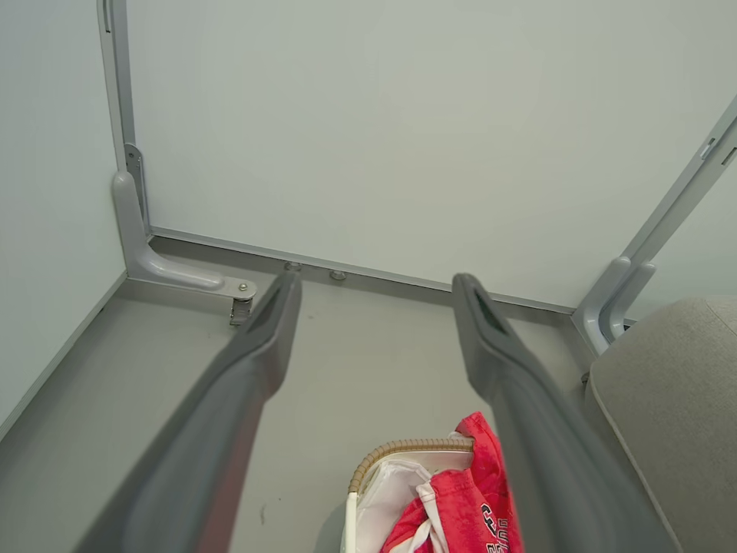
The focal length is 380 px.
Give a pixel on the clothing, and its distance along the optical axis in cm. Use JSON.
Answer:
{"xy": [457, 499], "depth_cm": 41.7}

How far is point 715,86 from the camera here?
61.5 cm

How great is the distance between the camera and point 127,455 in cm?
49.3

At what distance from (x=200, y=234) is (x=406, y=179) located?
16.97 inches

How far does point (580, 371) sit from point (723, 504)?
0.441 meters

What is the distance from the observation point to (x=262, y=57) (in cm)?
58.9

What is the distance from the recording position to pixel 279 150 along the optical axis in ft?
2.209

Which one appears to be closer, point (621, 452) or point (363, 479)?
point (363, 479)

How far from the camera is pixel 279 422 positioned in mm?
591

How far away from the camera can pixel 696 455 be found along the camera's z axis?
1.491 feet

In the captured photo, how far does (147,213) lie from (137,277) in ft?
0.510

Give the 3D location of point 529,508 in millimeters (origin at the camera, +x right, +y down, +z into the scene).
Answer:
(28, 41, 63)

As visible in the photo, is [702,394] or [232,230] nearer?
[702,394]

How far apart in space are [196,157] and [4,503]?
1.881 feet

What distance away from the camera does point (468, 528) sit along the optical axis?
0.402 meters

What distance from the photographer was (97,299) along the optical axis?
56.8cm

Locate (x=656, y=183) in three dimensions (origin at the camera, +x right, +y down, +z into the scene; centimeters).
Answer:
(55.5, -17.9, 71.5)

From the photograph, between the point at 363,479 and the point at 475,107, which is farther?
the point at 475,107
